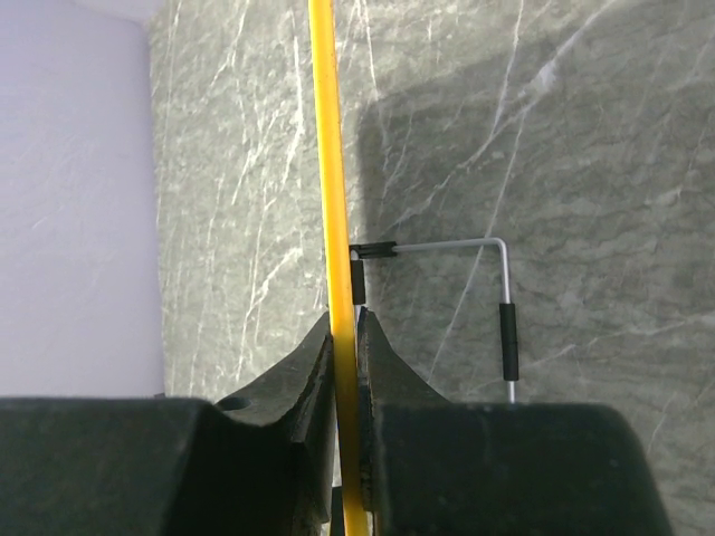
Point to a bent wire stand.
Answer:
[505, 313]

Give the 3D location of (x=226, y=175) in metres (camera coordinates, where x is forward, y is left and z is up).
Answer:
(0.593, 0.190, 0.122)

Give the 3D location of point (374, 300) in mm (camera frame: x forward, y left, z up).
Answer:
(397, -7, -32)

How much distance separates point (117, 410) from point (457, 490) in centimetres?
2.6

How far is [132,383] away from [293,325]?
524 mm

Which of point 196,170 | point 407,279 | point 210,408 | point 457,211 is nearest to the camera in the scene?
point 210,408

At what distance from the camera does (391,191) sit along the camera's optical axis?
1.225ft

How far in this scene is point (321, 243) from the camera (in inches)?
17.69

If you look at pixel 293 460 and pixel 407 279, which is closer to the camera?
pixel 293 460

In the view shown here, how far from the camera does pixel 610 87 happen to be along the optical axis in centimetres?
24.5

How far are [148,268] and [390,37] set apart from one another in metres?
0.673

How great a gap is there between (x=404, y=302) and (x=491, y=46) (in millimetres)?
202

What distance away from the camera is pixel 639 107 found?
0.236 meters

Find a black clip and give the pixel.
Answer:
[359, 274]

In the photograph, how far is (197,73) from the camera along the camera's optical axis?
0.641m

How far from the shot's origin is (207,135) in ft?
2.064

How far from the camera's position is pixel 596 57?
0.250m

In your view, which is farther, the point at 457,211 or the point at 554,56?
the point at 457,211

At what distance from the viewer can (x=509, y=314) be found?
0.298m
